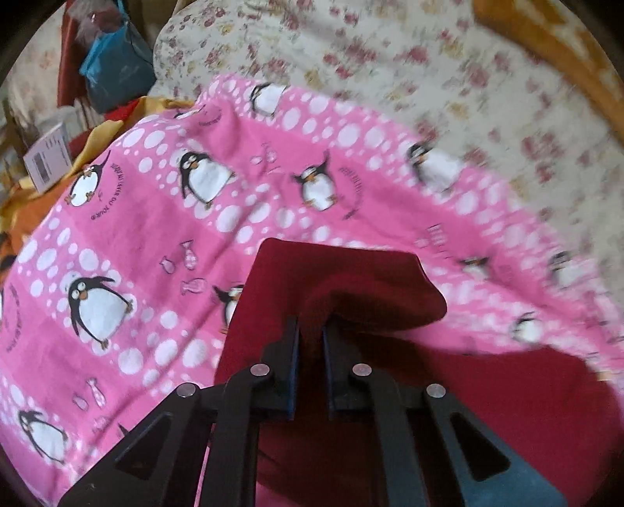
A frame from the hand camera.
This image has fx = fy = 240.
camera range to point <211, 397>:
6.5 cm.
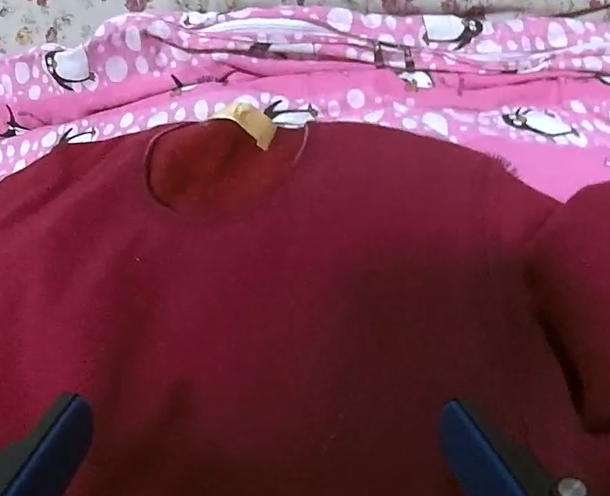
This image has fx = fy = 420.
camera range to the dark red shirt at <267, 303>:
17.1 cm.
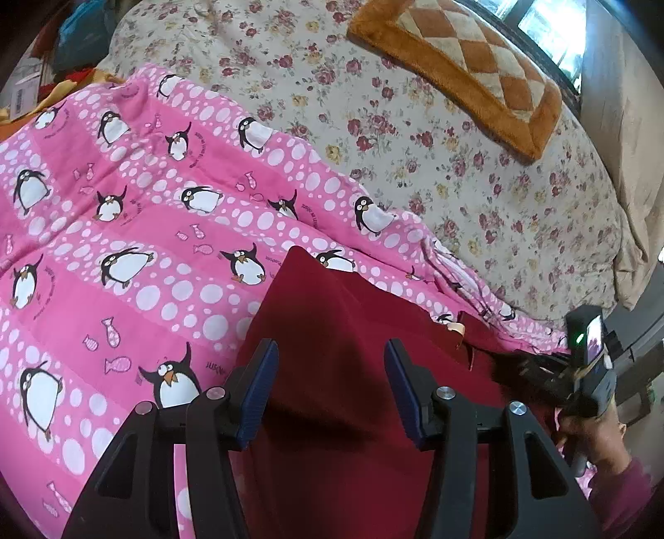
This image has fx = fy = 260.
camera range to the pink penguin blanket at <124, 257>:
17.1 cm.
